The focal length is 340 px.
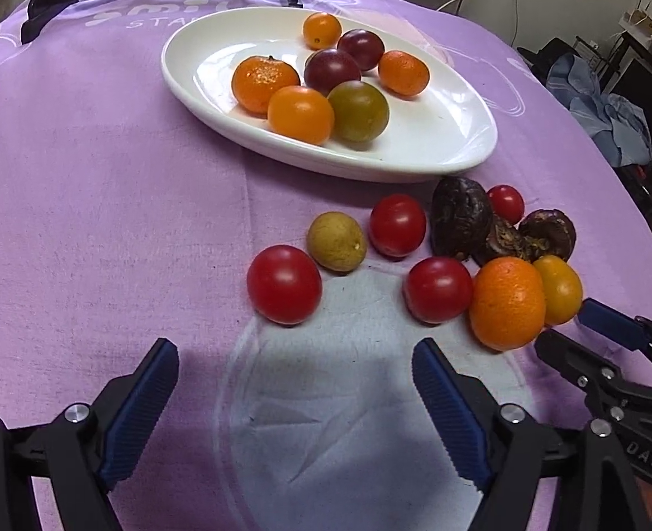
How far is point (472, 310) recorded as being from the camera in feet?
0.50

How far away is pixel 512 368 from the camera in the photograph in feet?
0.53

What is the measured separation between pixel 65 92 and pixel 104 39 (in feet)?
0.33

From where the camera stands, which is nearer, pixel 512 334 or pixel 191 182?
pixel 512 334

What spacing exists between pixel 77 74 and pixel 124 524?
308mm

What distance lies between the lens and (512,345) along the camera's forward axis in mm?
143

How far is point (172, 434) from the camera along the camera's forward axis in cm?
10.9

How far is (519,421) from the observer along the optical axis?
2.81 inches

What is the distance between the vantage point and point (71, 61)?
20.3 centimetres

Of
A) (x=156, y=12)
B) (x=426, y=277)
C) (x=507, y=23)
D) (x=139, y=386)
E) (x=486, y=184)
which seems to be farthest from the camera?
(x=507, y=23)

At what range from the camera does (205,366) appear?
0.13 m

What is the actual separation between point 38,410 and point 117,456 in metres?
0.08

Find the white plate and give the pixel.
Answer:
(462,149)

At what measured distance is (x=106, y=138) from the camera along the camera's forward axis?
171 mm

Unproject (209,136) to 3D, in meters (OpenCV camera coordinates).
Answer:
(-0.069, -0.078, 0.189)

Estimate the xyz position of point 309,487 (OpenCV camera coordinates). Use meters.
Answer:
(-0.004, 0.084, 0.111)

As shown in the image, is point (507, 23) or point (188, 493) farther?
point (507, 23)

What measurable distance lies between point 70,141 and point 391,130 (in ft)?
0.72
